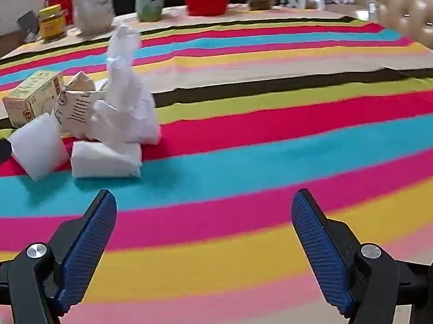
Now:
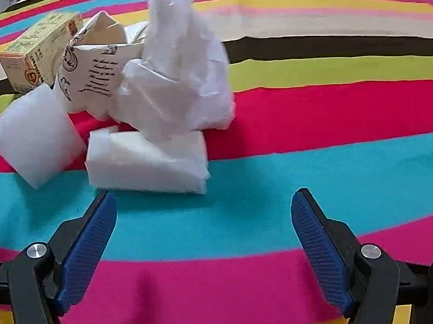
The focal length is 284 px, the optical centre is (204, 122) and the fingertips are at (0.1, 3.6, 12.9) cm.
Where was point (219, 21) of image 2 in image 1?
[160, 78]
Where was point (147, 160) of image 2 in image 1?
[107, 156]
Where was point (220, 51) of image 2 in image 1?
[148, 95]
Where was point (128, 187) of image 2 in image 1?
[95, 175]
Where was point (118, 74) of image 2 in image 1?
[90, 109]
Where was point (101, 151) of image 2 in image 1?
[80, 150]
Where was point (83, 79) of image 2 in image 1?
[69, 111]
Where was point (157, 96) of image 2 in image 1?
[113, 119]
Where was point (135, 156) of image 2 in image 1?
[100, 154]
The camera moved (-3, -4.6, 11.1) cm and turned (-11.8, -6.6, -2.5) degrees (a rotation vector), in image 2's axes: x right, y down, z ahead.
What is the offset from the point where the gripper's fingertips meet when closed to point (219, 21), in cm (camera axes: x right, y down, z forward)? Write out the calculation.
In image 1: (160, 78)
Lens distortion: too large to triangulate
Depth: about 32.4 cm
Right of the camera: about 1.8 cm
Down from the camera: about -12.1 cm
From the fingertips = (right, down, depth) - fingertips = (1.8, -12.1, 32.4) - (0.1, 3.6, 12.9) = (1.7, -15.7, 19.5) cm
Would closing now pinch that exact spot? no
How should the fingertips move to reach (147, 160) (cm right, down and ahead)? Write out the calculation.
In image 1: (107, 156)
Lens distortion: small
Corrected for the turn = (107, 156) rotated by (11.8, 6.6, 2.5) degrees = (142, 94)
Parallax in y = 94 - 160 = -66 px
Pixels from centre = 94 - 122 = -28 px
Depth = (focal length * move down - pixels from centre * move ahead) / parallax = (284 * (-4.6) - (-28) * 11.1) / (-66) = (-1306.4 - (-310.8)) / (-66) = -995.6 / (-66) = 15.1 cm
Right of the camera = (x - centre x) * depth / focal length = (147 - 204) * 15.1 / 284 = -3.0 cm
Down from the camera = (y - centre y) * depth / focal length = (160 - 122) * 15.1 / 284 = 2.0 cm
From the fingertips = (right, down, depth) - fingertips = (-3.0, 2.0, 15.1) - (0.1, 3.6, 12.9) = (-3.1, -1.6, 2.2) cm
Would closing now pinch that exact spot? no
